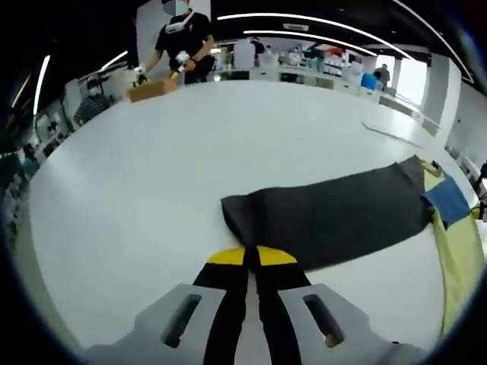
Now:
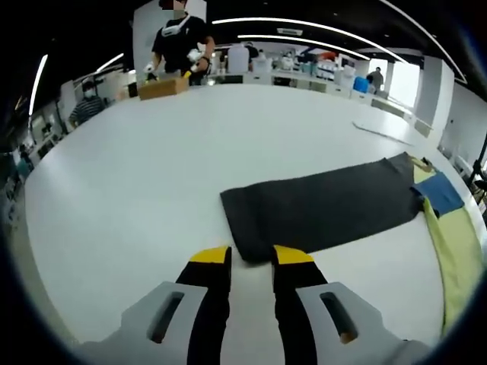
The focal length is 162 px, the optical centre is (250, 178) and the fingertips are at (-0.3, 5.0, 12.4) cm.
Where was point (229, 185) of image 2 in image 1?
[230, 192]
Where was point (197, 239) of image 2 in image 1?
[200, 245]
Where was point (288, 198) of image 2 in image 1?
[294, 207]
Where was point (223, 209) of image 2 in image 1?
[225, 215]
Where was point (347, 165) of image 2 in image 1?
[357, 171]
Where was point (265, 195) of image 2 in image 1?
[269, 203]
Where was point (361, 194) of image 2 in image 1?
[371, 204]
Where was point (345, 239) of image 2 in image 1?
[353, 254]
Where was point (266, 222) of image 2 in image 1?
[269, 233]
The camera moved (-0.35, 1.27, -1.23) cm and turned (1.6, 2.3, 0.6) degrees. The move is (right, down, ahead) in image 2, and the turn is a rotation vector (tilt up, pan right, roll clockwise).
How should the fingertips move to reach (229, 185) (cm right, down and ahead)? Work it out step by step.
Same point in image 1: (230, 192)
Lens distortion: small
Without the rotation = (230, 192) rotated by (-1.6, -2.3, -0.6) degrees = (223, 197)
Parallax in y = 197 − 185 = 12 px
Pixels from centre = 197 − 178 = 19 px
Depth = (focal length × move down − pixels from centre × move ahead) ÷ parallax = (162 × 1.27 − 19 × (-1.23)) ÷ 12 = (205.74 − (-23.37)) ÷ 12 = 229.11 ÷ 12 = 19.1 cm
Right of the camera = (x − centre x) × depth ÷ focal length = (229 − 250) × 19.1 ÷ 162 = -2.5 cm
Down from the camera = (y − centre y) × depth ÷ focal length = (185 − 178) × 19.1 ÷ 162 = 0.8 cm
Offset = (right, down, depth) − fingertips = (-2.5, 0.8, 19.1) − (-0.3, 5.0, 12.4) = (-2.2, -4.2, 6.7) cm
Between the fingers? no
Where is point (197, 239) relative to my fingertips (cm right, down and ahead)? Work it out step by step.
Same point in image 1: (200, 245)
Lens distortion: too large to triangulate
Depth ≈ 13.9 cm
Right of the camera ≈ -5.0 cm
Down from the camera ≈ 5.7 cm
Offset = (right, down, depth) − fingertips = (-5.0, 5.7, 13.9) − (-0.3, 5.0, 12.4) = (-4.7, 0.7, 1.5) cm
Between the fingers? maybe
